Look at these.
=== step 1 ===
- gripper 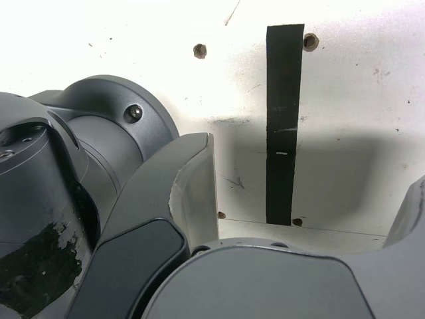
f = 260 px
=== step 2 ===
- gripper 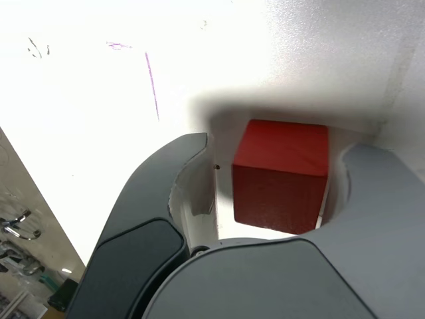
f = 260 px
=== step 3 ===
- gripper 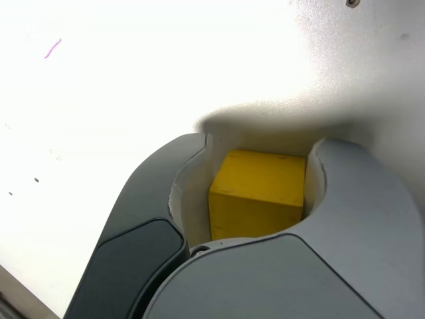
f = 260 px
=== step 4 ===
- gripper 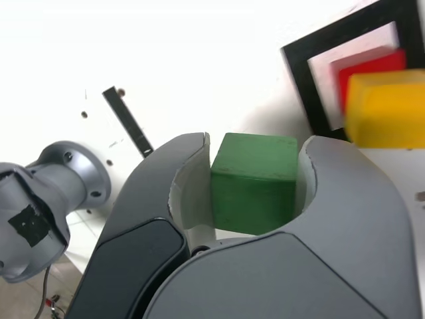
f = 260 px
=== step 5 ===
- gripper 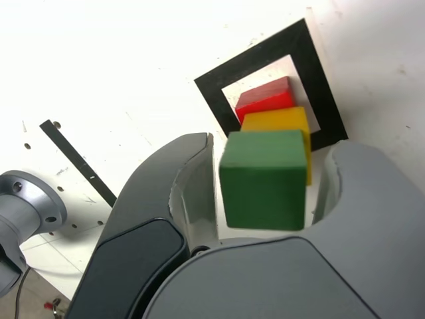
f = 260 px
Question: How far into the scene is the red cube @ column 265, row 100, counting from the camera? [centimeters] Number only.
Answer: 18.0

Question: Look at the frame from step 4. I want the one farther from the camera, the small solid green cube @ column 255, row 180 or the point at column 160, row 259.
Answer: small solid green cube @ column 255, row 180

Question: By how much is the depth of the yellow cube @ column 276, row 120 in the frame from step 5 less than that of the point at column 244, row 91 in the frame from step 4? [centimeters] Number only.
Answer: 8.2

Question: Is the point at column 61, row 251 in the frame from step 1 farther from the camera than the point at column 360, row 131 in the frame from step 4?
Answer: no

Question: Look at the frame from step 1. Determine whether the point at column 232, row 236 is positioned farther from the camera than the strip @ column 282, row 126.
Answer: yes

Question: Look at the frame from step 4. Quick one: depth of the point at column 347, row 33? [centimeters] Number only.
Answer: 20.3

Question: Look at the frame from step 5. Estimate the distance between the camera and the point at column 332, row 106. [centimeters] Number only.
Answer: 21.2

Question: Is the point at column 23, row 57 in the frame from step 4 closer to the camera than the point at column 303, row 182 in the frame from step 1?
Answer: no

